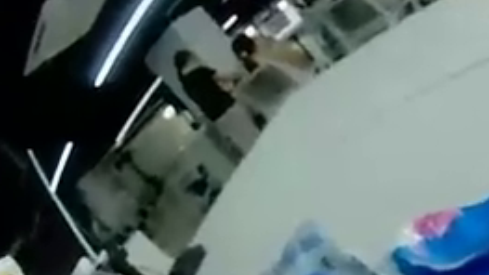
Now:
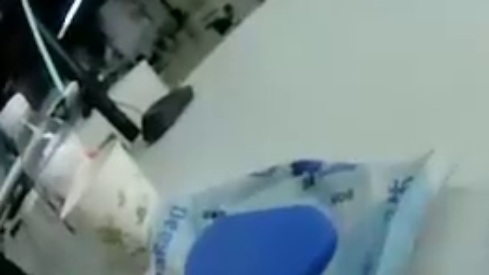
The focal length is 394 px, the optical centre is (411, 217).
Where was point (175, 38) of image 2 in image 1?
[156, 205]
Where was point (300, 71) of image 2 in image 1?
[282, 219]
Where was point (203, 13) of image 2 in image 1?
[179, 177]
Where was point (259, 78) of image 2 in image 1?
[253, 230]
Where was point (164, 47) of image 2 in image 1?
[147, 216]
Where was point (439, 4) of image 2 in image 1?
[364, 148]
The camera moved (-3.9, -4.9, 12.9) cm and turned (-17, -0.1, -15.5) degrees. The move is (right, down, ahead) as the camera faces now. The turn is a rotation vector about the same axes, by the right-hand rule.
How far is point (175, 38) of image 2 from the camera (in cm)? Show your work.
Match in image 1: (156, 205)
Lens distortion: too large to triangulate
Depth ≈ 410.9 cm
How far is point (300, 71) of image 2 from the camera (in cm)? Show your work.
Match in image 1: (282, 219)
Lens distortion: too large to triangulate
Depth ≈ 34.5 cm
